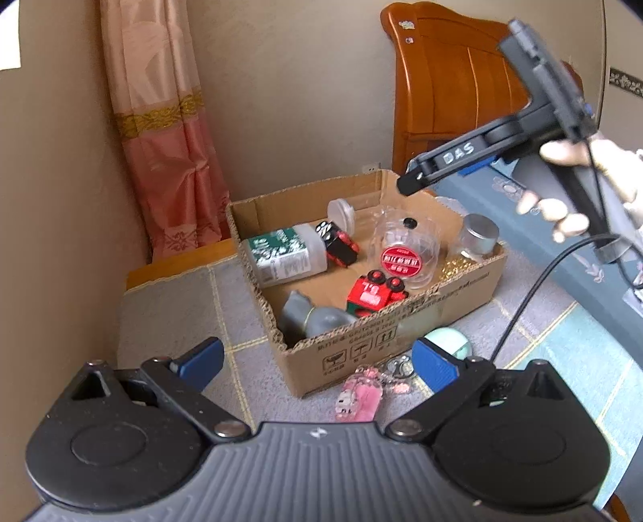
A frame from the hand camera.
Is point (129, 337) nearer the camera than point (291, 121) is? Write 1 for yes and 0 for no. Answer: 1
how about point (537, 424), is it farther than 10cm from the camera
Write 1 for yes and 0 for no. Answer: 0
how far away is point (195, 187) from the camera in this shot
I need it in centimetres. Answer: Close to 67cm.
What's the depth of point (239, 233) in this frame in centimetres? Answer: I'd estimate 39cm.
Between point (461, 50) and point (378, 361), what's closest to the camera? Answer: point (378, 361)
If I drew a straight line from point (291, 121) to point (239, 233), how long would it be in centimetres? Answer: It's about 74cm.
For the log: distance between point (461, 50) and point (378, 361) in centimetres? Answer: About 123cm.
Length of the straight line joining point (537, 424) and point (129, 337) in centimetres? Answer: I get 36cm.
